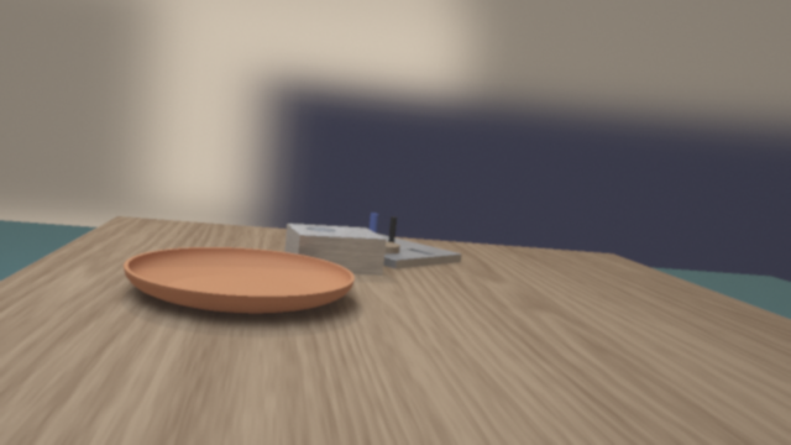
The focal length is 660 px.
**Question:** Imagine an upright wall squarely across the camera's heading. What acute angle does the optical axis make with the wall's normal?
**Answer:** 7°.

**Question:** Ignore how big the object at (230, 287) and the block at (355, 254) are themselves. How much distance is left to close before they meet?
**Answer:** 2.0 cm.

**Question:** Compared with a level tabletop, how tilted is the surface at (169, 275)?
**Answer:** 19°.

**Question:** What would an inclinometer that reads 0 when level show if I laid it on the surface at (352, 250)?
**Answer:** 90°.

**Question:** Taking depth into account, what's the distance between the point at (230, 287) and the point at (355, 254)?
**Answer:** 15.8 cm.

